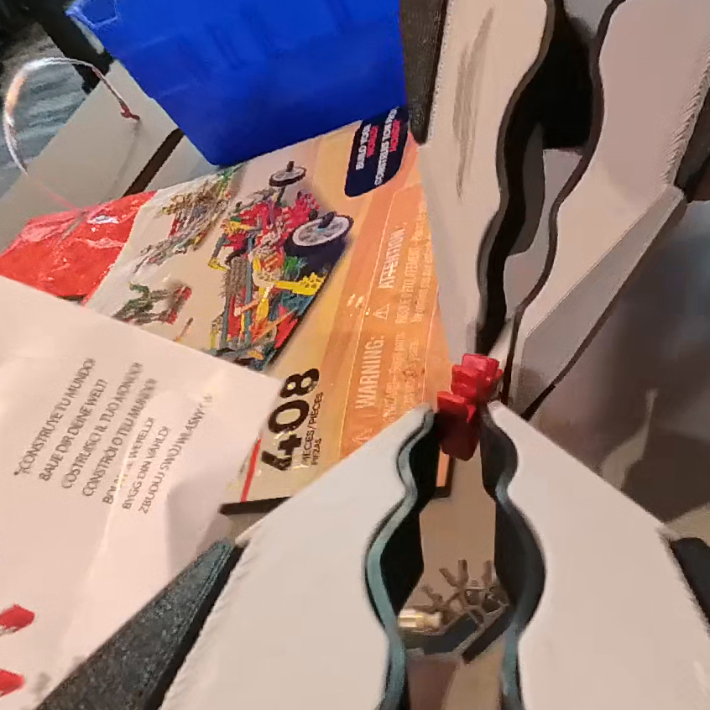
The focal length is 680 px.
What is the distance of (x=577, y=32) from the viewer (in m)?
0.174

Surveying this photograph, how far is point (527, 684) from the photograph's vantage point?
0.067 meters

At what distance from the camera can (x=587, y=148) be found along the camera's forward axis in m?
0.152

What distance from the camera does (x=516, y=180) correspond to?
16.8 cm

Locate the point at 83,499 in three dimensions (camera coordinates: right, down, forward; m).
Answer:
(-0.048, 0.027, 0.127)

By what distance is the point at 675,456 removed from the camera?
0.201 metres

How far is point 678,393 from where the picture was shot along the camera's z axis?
21.6 centimetres

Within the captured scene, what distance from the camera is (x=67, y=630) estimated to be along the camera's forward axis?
0.115m

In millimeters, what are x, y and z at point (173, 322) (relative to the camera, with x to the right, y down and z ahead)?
(-89, -12, 372)

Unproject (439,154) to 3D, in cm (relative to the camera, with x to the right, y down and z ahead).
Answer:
(2.1, -4.5, 17.0)

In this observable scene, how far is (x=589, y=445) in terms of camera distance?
0.719 feet

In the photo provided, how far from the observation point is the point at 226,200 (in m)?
0.433
